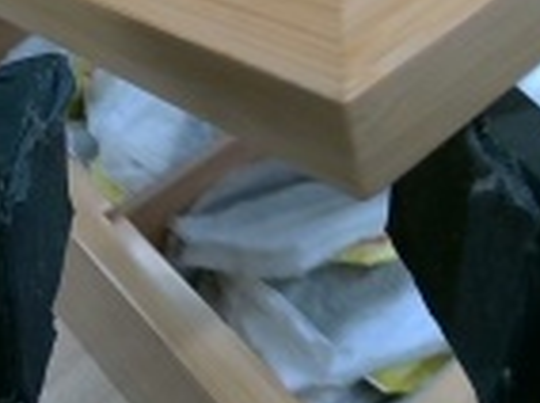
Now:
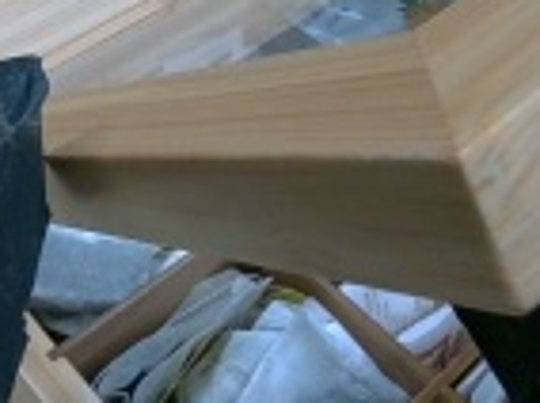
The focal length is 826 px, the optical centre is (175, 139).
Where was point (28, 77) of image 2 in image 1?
on the gripper
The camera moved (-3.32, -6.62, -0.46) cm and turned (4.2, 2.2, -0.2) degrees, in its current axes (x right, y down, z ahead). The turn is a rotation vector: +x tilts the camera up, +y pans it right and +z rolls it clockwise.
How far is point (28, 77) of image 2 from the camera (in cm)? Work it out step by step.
Match in image 1: it moves with the camera, so can't triangulate
Depth ≈ 11.3 cm
